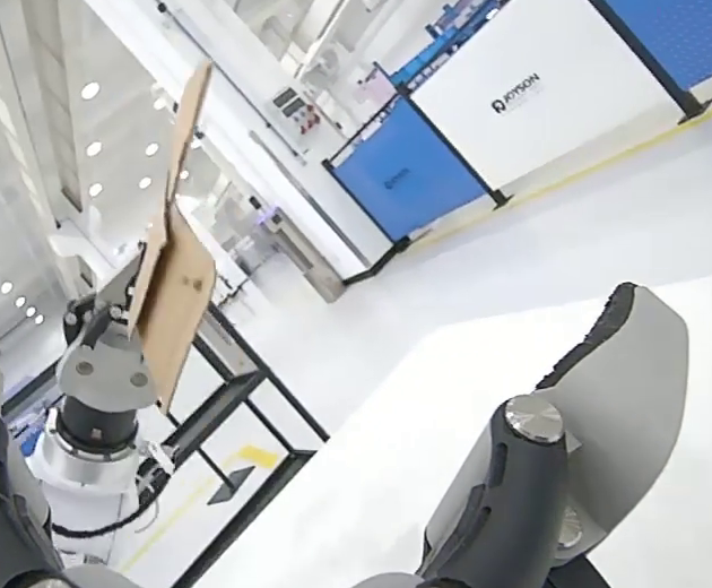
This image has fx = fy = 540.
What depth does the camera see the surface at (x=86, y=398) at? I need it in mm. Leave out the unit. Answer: 337
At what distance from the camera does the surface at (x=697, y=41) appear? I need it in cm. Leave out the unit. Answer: 261.3
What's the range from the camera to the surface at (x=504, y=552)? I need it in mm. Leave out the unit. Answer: 72
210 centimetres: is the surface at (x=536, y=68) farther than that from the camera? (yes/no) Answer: yes
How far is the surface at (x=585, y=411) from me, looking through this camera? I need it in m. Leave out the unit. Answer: 0.092
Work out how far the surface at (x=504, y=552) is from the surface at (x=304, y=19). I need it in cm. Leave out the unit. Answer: 581.1
